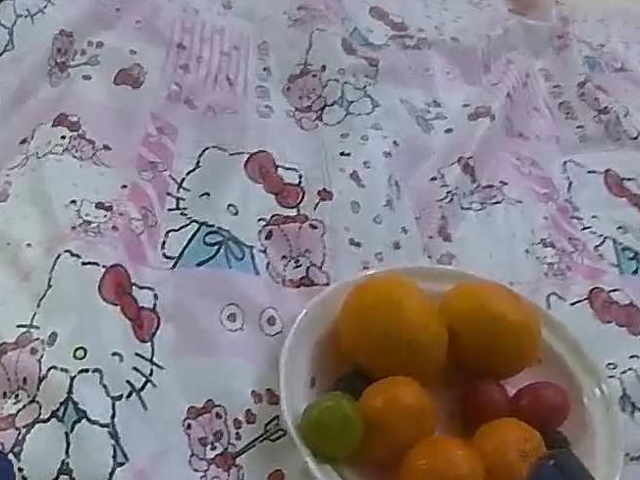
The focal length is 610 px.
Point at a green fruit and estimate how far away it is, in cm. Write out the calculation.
Pixel: (333, 422)
Opposite edges: (318, 397), (347, 455)
Apparent size = √((347 − 318)² + (455 − 397)²) = 65 px
True size ≈ 3.1 cm
Depth = focal length × true size / apparent size = 610 × 3.1 / 65 = 29.1 cm
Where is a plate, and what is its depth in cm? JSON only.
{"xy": [311, 364], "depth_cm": 32.1}
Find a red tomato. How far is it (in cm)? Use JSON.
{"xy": [540, 404], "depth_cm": 30.7}
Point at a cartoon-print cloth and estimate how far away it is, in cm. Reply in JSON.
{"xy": [207, 117], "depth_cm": 47.9}
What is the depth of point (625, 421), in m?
0.31
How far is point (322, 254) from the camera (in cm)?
38.4
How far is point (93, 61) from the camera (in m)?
0.48
